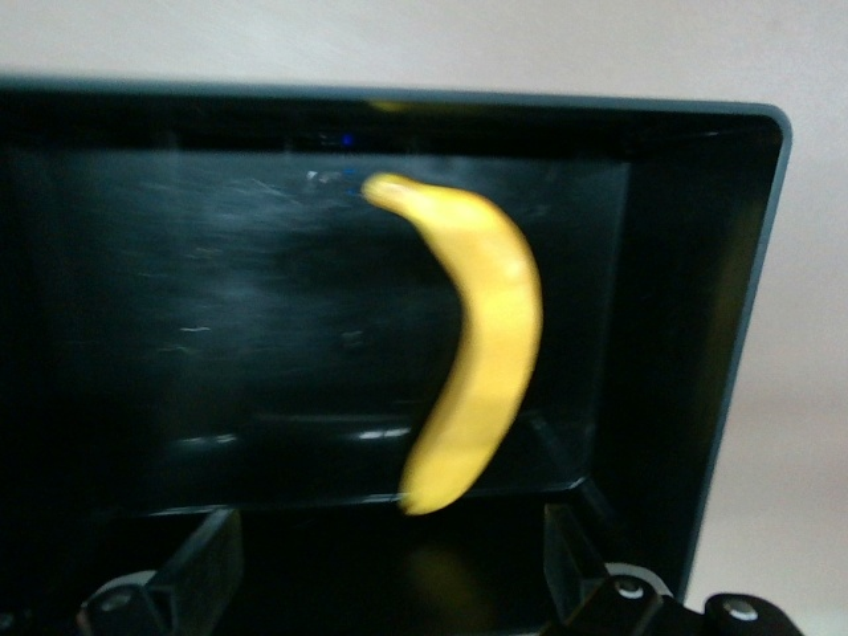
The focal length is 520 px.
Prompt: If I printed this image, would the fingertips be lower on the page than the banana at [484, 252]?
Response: yes

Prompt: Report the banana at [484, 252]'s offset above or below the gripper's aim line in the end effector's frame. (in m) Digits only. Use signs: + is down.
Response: -0.089

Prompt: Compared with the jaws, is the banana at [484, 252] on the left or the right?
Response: right

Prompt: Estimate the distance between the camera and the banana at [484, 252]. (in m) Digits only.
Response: 0.246

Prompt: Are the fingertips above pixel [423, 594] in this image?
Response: yes

